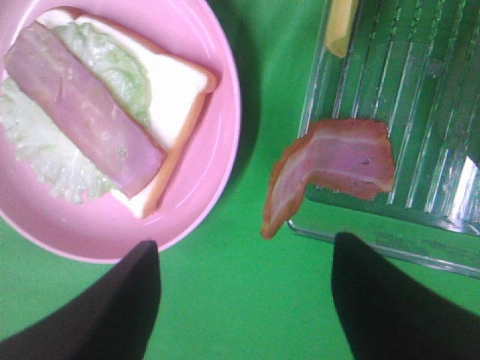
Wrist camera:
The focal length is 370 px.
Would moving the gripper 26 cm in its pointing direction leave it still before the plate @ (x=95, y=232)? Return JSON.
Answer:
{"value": false}
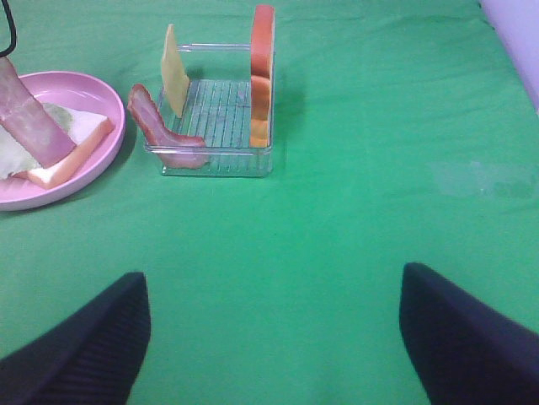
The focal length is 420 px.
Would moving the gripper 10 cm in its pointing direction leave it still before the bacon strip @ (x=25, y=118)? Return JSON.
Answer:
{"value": true}
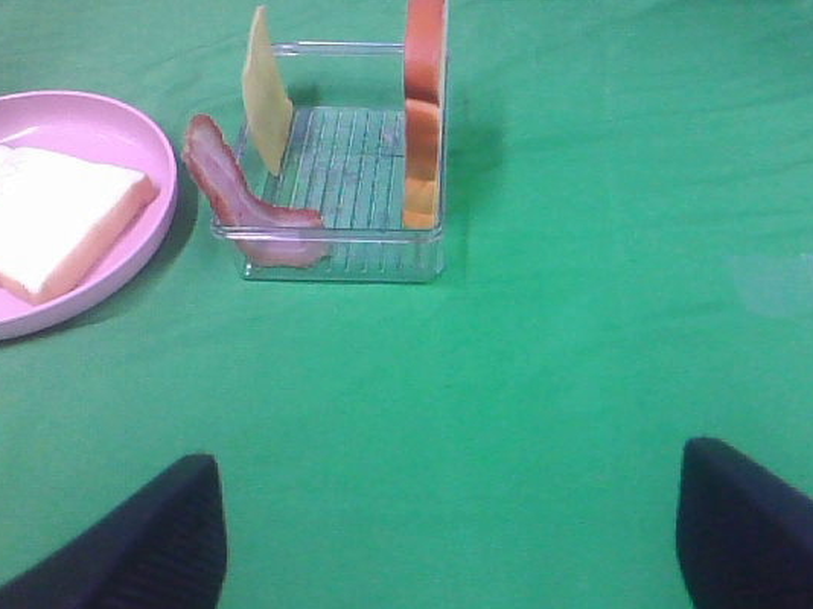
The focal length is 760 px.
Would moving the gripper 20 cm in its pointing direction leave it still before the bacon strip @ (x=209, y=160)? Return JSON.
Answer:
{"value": true}
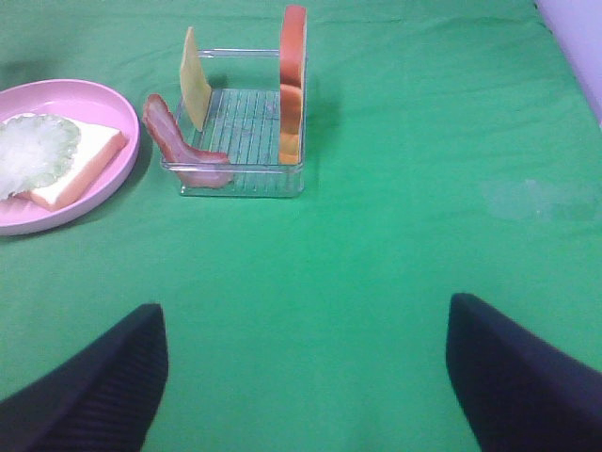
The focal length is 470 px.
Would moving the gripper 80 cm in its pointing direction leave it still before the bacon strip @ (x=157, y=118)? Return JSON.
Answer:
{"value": false}
